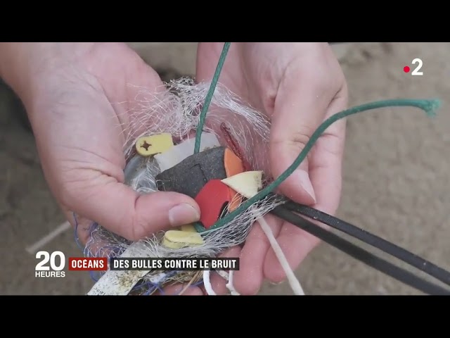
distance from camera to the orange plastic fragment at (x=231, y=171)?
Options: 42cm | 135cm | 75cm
42cm

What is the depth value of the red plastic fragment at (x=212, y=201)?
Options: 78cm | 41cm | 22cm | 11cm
41cm

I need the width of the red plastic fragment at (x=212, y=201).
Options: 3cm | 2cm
2cm

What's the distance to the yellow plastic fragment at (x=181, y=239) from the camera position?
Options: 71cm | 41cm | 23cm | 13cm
41cm

